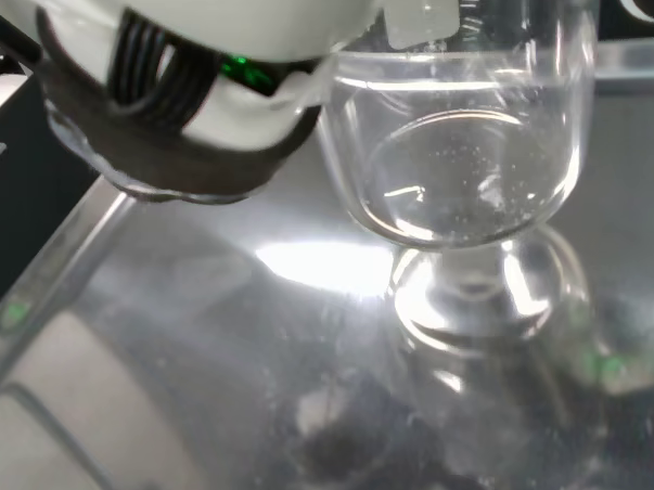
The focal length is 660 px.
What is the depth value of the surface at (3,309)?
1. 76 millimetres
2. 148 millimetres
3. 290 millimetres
3
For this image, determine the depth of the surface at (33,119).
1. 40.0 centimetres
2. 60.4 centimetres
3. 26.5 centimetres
1
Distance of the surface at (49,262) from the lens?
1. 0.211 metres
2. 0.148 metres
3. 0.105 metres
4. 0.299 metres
4
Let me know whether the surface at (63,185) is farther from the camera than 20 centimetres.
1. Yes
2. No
1
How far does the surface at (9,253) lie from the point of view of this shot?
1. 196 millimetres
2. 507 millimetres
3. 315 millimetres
3
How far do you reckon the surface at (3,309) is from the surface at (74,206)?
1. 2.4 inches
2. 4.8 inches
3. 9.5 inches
1
